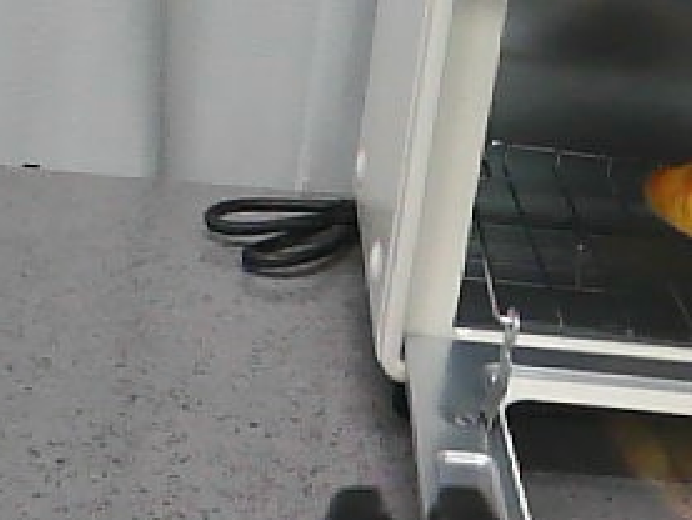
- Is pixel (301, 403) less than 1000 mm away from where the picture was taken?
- Yes.
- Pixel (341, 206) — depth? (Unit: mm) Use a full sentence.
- The estimated depth of pixel (341, 206) from the camera is 650 mm.
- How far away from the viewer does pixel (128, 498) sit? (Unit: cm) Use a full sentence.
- The distance from the camera to pixel (128, 498) is 41.6 cm.
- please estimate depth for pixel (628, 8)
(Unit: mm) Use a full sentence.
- Pixel (628, 8) lies at roughly 621 mm from the camera.
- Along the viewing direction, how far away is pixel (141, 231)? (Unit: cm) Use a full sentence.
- The estimated depth of pixel (141, 231) from the camera is 63.0 cm.
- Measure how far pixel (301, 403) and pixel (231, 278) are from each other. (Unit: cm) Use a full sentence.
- The Euclidean distance from pixel (301, 403) to pixel (231, 278) measures 11.9 cm.
